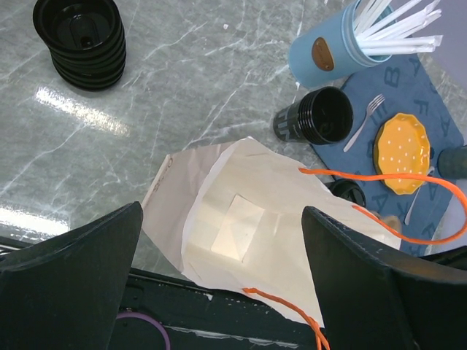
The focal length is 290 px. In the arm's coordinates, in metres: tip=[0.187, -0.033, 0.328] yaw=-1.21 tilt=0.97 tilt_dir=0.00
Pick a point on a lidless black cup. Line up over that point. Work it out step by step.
Lidless black cup: pixel (82, 32)
Where the gripper would land: (133, 187)
Gap right in the picture ≈ -0.071 m
Gap up in the picture ≈ 0.185 m
Picture right, in the arm's axes = (cos(yaw), sin(yaw)) = (cos(-1.21), sin(-1.21)) = (0.353, -0.936)
Picture up, in the arm's axes = (-sin(yaw), cos(yaw)) = (0.936, 0.353)
Move = gap right × picture right + gap up × picture up = -0.071 × (0.353, -0.936) + 0.185 × (0.936, 0.353) = (0.148, 0.132) m
Target = tip + move = (0.187, -0.033) + (0.148, 0.132) = (0.335, 0.099) m
Distance to move = √(0.148² + 0.132²) = 0.198 m
Already lined up (within 0.02 m)? 0.198 ≥ 0.02, so no
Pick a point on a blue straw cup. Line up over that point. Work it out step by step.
Blue straw cup: pixel (325, 55)
Where the gripper would land: (133, 187)
Gap right in the picture ≈ 0.291 m
Gap up in the picture ≈ 0.225 m
Picture right, in the arm's axes = (cos(yaw), sin(yaw)) = (cos(-1.21), sin(-1.21)) = (0.353, -0.936)
Picture up, in the arm's axes = (-sin(yaw), cos(yaw)) = (0.936, 0.353)
Move = gap right × picture right + gap up × picture up = 0.291 × (0.353, -0.936) + 0.225 × (0.936, 0.353) = (0.313, -0.193) m
Target = tip + move = (0.187, -0.033) + (0.313, -0.193) = (0.500, -0.226) m
Distance to move = √(0.313² + (-0.193)²) = 0.368 m
Already lined up (within 0.02 m)? 0.368 ≥ 0.02, so no
